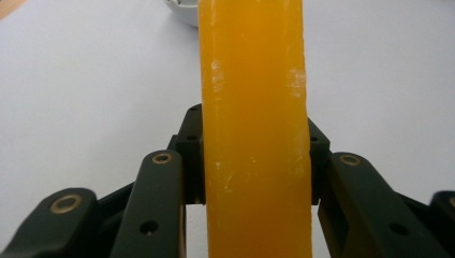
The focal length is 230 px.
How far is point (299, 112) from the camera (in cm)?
7.7
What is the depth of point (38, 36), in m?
0.279
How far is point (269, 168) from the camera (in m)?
0.075
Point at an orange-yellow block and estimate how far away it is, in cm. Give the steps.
Location: (257, 135)
Edges: (204, 130), (307, 126)
Size in pixels = √((307 - 204)² + (130 - 126)²) = 103 px
True size ≈ 3.4 cm
Distance from the camera = focal length · true size / size in pixels = 230 · 3.4 / 103 = 7.6 cm
